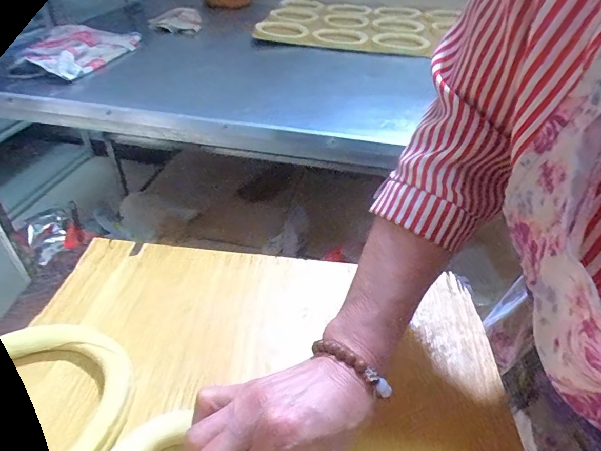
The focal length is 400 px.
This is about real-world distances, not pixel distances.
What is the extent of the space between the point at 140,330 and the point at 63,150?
6.254ft

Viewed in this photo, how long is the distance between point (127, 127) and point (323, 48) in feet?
1.943

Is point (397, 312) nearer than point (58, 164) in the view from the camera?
Yes

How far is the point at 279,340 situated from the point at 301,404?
14.6cm

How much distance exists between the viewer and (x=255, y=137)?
2.308 feet

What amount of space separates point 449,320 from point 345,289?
0.110 metres

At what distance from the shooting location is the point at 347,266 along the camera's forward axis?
0.456 m

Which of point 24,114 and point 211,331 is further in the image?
point 24,114

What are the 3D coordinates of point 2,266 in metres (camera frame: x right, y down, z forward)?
(-1.011, 0.140, 1.346)

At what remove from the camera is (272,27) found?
1.120m

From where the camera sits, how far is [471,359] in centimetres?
37.0

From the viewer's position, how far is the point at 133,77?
0.934 meters

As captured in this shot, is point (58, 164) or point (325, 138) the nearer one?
point (325, 138)

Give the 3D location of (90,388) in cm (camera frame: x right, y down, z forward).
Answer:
(-17.5, 13.6, 33.0)

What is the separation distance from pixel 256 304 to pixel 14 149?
1.789 m

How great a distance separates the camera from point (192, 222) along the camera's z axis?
4.727 ft

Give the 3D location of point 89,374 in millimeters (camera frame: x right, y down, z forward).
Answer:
(-180, 128, 338)

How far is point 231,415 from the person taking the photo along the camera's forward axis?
0.803ft

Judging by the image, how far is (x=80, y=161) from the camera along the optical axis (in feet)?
6.827

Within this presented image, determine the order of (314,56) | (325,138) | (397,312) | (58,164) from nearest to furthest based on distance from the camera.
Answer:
1. (397,312)
2. (325,138)
3. (314,56)
4. (58,164)

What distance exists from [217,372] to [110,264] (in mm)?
191

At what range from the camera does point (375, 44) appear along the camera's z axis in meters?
1.110

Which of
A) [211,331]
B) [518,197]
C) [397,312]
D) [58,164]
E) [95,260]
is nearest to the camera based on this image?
[518,197]
